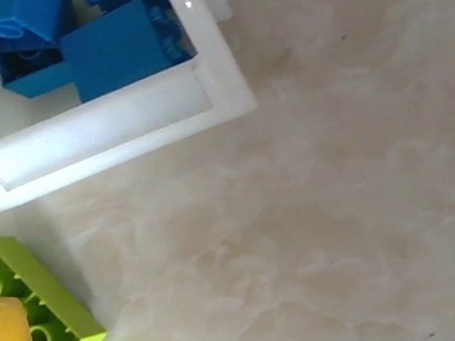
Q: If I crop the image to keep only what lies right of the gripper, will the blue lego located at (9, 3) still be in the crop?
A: no
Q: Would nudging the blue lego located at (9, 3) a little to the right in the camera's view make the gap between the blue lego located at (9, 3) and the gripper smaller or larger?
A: smaller
